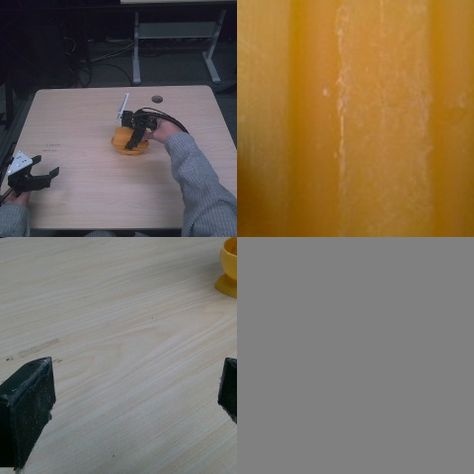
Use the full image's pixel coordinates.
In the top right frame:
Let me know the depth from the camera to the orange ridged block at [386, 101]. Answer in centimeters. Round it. Approximately 8 cm.
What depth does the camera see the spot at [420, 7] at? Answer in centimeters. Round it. It's 8 cm away.
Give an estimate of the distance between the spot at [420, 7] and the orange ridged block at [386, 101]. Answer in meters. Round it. 0.02 m or so.
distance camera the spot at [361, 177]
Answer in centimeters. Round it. The camera is 8 cm from the spot at [361, 177].
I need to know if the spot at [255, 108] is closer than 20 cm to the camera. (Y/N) Y
